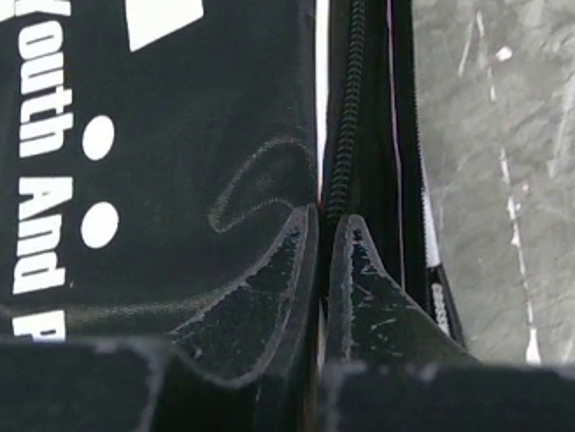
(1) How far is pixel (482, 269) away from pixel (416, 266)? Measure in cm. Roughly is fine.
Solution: 4 cm
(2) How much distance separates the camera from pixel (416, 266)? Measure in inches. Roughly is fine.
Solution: 11 in
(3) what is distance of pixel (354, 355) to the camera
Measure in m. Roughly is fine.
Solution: 0.08 m
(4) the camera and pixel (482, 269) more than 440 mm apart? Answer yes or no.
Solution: no
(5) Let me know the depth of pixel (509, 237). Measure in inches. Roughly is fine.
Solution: 12 in
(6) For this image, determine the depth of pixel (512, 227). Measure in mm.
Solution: 306 mm
